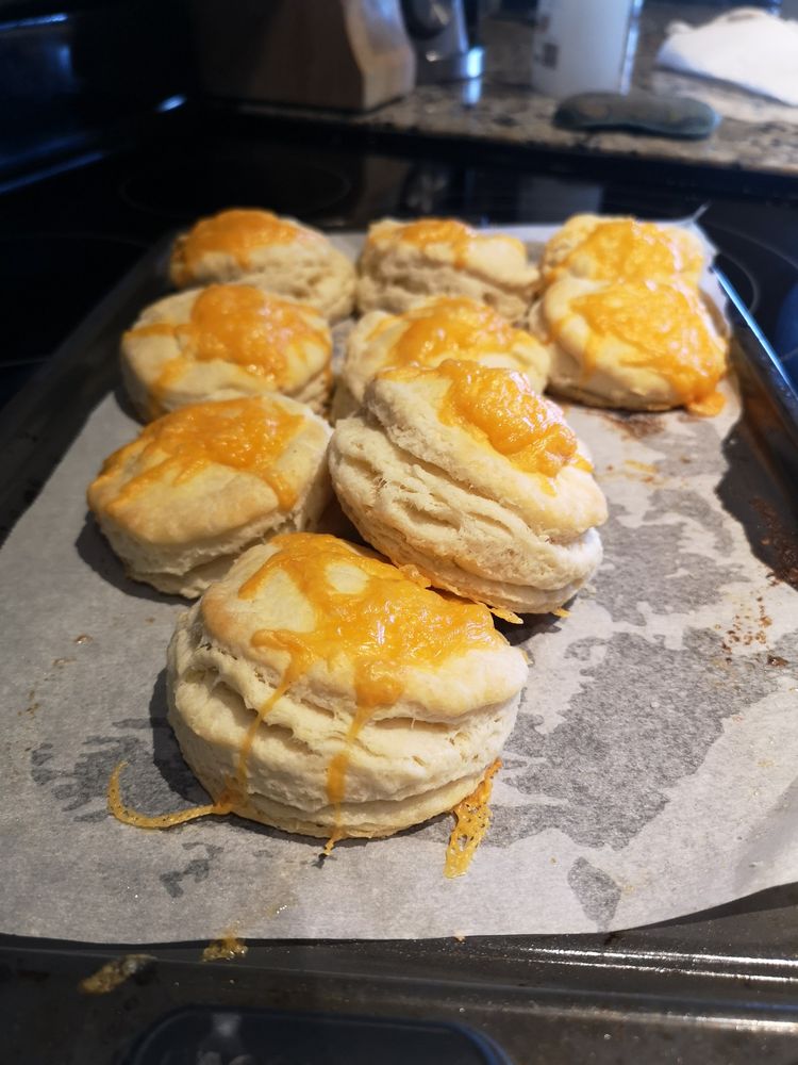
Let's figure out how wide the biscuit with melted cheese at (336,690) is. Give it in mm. 72 mm
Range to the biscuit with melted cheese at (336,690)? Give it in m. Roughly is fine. 0.25 m
